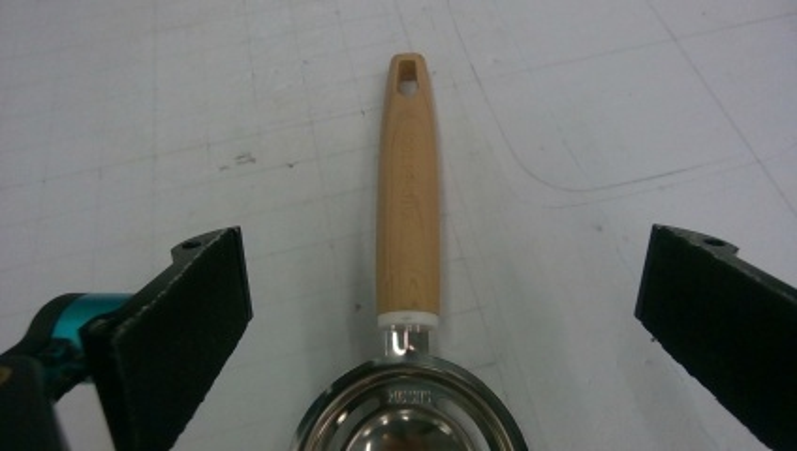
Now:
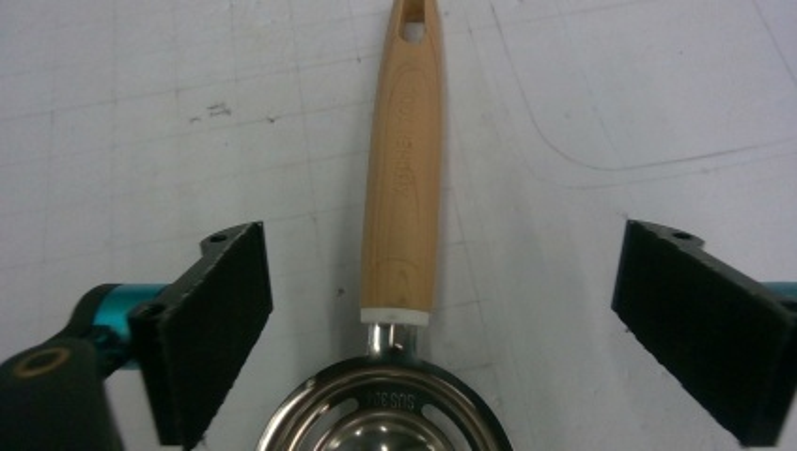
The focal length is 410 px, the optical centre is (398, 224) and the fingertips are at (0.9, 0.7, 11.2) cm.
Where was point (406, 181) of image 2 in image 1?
[411, 205]
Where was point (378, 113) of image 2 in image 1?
[383, 153]
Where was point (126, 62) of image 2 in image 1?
[164, 124]
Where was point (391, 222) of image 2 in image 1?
[401, 240]
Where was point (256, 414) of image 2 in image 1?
[286, 421]
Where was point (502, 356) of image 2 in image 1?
[504, 355]
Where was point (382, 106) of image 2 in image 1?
[386, 147]
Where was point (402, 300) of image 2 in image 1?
[414, 304]
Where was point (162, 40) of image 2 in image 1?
[195, 105]
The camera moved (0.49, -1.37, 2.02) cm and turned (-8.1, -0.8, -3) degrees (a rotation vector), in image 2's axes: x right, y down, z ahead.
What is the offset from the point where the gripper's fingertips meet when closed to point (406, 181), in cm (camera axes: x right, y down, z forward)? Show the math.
In image 1: (411, 205)
Lens distortion: small
Corrected for the turn = (411, 205) rotated by (8.1, 0.8, 3) degrees = (420, 147)
Shift in y = 147 - 181 = -34 px
Pixels from centre = 147 - 224 = -77 px
Depth = (focal length × move down - pixels from centre × move ahead) / shift = (410 × (-1.37) - (-77) × 2.02) / (-34) = (-561.7 - (-155.54)) / (-34) = -406.16 / (-34) = 11.9 cm
Right of the camera = (x - centre x) × depth / focal length = (406 - 398) × 11.9 / 410 = 0.2 cm
Down from the camera = (y - centre y) × depth / focal length = (181 - 224) × 11.9 / 410 = -1.2 cm
From the fingertips = (right, down, depth) - fingertips = (0.2, -1.2, 11.9) - (0.9, 0.7, 11.2) = (-0.7, -1.9, 0.7) cm
Between the fingers? maybe
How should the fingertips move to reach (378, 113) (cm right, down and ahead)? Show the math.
In image 1: (383, 153)
Lens distortion: small
Corrected for the turn = (383, 153) rotated by (8.1, 0.8, 3) degrees = (394, 91)
Shift in y = 91 - 113 = -22 px
Pixels from centre = 91 - 224 = -133 px
Depth = (focal length × move down - pixels from centre × move ahead) / shift = (410 × (-1.37) - (-133) × 2.02) / (-22) = (-561.7 - (-268.66)) / (-22) = -293.04 / (-22) = 13.3 cm
Right of the camera = (x - centre x) × depth / focal length = (378 - 398) × 13.3 / 410 = -0.6 cm
Down from the camera = (y - centre y) × depth / focal length = (113 - 224) × 13.3 / 410 = -3.6 cm
From the fingertips = (right, down, depth) - fingertips = (-0.6, -3.6, 13.3) - (0.9, 0.7, 11.2) = (-1.5, -4.3, 2.1) cm
Between the fingers? no
